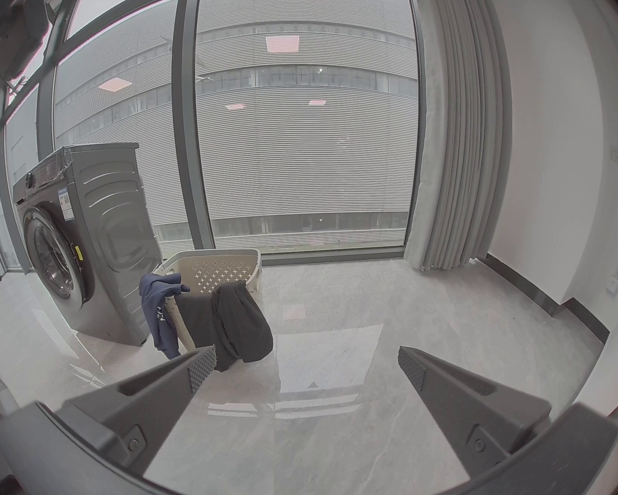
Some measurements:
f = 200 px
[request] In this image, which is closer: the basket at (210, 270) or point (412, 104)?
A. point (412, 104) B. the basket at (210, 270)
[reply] B.
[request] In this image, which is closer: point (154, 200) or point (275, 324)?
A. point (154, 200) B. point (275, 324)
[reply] B.
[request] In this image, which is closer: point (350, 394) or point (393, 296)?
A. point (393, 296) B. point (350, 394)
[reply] B.
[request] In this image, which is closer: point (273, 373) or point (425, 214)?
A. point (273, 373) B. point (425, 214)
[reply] A.
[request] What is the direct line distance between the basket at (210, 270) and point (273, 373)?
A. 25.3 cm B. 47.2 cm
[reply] B.
